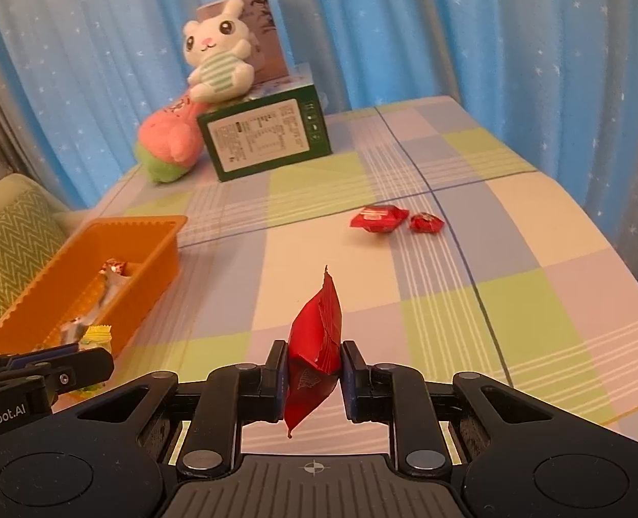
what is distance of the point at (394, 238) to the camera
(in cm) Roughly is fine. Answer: 43
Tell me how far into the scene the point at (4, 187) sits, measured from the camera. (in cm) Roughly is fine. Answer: 111
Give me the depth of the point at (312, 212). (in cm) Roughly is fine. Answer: 51
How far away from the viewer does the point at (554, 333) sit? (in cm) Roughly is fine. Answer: 27
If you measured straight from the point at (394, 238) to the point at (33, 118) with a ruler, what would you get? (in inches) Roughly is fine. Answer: 60
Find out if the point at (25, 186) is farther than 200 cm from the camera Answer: no
